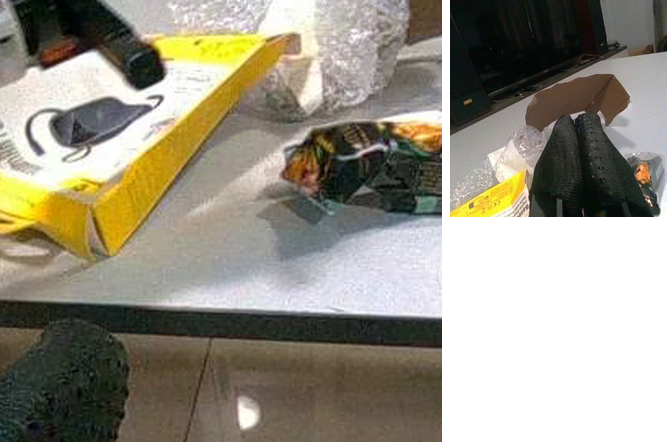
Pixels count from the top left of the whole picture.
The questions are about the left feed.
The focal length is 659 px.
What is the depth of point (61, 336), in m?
0.09
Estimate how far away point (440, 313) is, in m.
0.25
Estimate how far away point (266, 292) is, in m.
0.26
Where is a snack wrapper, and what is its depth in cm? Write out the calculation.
Position in the image: (421, 167)
Opposite edges: (413, 116), (413, 214)
Apparent span = 214 - 116 = 98 px
Real span: about 4.3 cm
Depth = focal length * real span / apparent span = 659 * 4.3 / 98 = 28.9 cm
